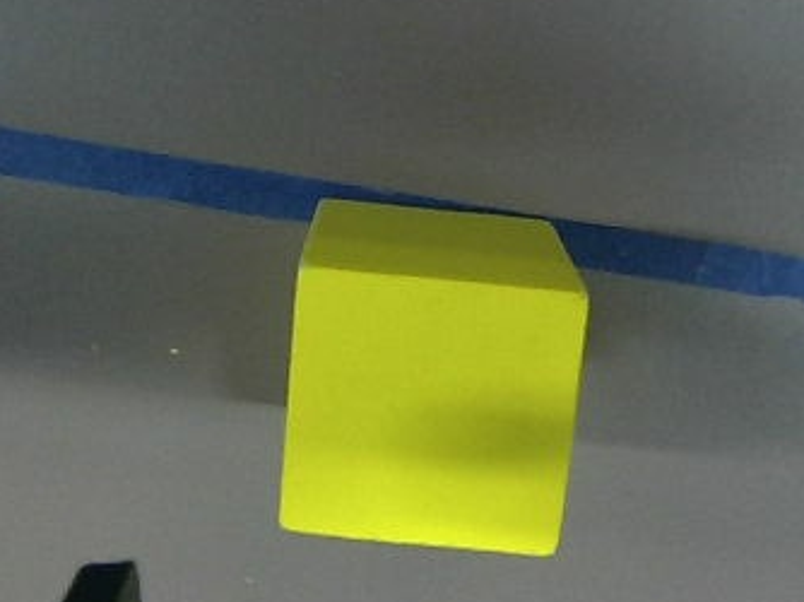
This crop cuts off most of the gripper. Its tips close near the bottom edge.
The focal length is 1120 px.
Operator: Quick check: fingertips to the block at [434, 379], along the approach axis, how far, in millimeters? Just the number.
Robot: 25
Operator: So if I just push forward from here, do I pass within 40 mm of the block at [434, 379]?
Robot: Yep
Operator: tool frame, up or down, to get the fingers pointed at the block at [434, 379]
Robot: up
